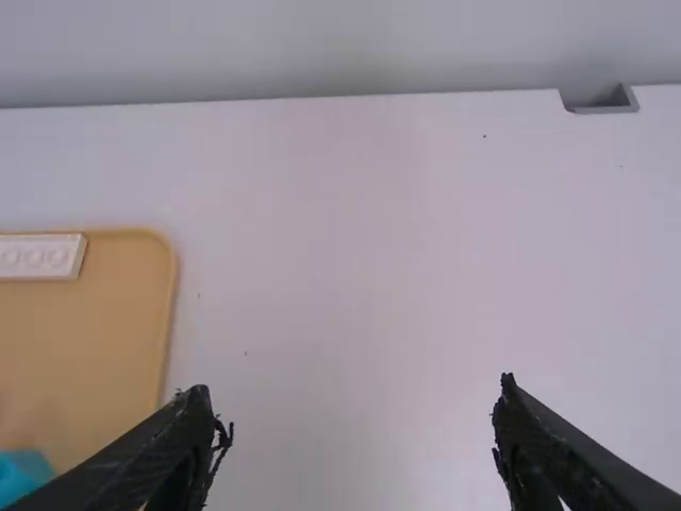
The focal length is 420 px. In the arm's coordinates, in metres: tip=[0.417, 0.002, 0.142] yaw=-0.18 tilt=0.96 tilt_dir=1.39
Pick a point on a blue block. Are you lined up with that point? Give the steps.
Blue block: at (27, 471)
Spot straight below the gripper: (355, 457)
Error right in the image ≈ -0.175 m
Error up in the image ≈ -0.007 m
Image right, in the arm's axes = (cos(yaw), sin(yaw)) = (cos(-0.18), sin(-0.18)) = (0.984, -0.179)
Image up, in the arm's axes = (-sin(yaw), cos(yaw)) = (0.179, 0.984)
Move = error right · image right + error up · image up = -0.175 · (0.984, -0.179) + (-0.007) · (0.179, 0.984) = (-0.173, 0.024) m
Target = tip + move = (0.417, 0.002) + (-0.173, 0.024) = (0.244, 0.026) m
Distance to move = √((-0.173)² + 0.024²) = 0.175 m
Lined up (within 0.02 m)? 0.175 ≥ 0.02, so no
